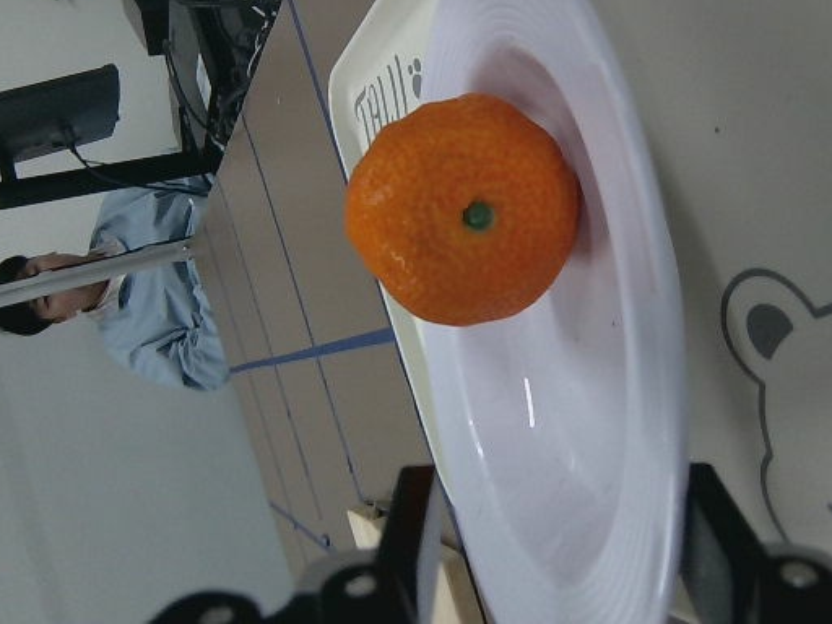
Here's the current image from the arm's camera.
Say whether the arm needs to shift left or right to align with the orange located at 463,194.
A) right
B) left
B
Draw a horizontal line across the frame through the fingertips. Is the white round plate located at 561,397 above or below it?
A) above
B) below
A
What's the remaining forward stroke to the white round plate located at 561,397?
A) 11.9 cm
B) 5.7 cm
A
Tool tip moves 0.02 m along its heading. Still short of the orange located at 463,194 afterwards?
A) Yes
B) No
A
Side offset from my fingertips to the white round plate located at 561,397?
Right by 1.1 cm.
